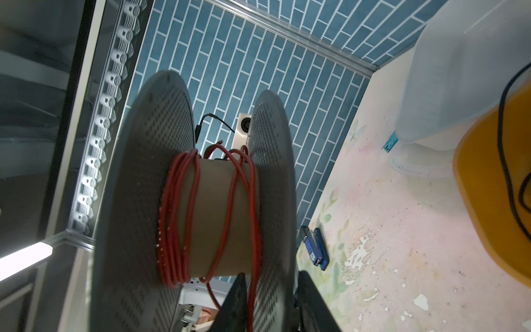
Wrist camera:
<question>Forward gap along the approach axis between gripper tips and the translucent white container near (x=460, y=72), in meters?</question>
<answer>0.291 m</answer>
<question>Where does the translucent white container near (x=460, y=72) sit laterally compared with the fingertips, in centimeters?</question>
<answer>right: 32.6 cm</answer>
